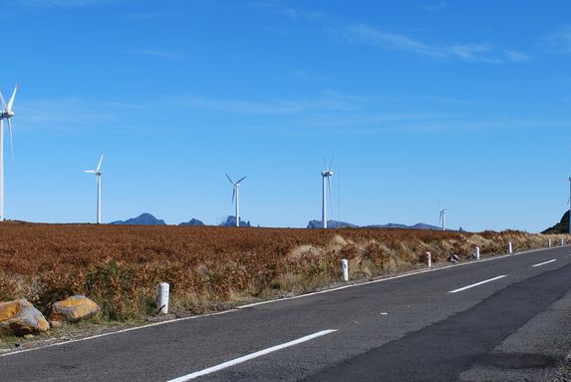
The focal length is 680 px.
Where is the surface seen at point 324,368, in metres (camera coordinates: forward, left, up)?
(8.51, -0.49, -2.23)

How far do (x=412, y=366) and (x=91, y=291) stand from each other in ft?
27.7

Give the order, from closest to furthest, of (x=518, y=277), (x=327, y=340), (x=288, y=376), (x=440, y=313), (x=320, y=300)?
(x=288, y=376)
(x=327, y=340)
(x=440, y=313)
(x=320, y=300)
(x=518, y=277)

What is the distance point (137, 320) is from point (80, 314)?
105cm

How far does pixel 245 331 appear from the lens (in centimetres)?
1156

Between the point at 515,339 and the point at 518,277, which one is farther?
the point at 518,277

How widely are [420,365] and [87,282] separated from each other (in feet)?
28.9

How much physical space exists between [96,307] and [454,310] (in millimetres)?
7380

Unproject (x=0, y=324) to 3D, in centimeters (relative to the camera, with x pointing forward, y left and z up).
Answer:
(1141, 474, -222)

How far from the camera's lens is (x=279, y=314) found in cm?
1377

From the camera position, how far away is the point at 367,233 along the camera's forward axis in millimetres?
45495

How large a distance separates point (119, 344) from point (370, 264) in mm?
17647

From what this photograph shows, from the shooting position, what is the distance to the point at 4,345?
1067 centimetres

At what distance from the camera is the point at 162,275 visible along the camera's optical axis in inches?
640

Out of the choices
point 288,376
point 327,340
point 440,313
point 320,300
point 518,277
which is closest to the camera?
point 288,376

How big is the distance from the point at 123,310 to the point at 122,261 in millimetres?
8856

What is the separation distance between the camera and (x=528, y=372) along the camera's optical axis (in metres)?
8.29

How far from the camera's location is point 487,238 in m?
50.8

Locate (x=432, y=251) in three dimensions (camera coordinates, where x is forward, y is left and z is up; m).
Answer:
(36.43, -7.97, -3.29)

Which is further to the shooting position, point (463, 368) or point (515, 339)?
point (515, 339)

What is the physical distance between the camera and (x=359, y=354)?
9.44 meters

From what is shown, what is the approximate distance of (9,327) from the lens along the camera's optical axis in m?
11.4

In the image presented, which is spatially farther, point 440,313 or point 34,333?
point 440,313
